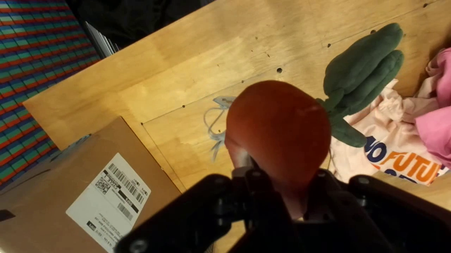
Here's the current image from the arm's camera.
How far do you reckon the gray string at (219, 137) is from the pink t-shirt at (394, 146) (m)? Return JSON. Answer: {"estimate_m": 0.319}
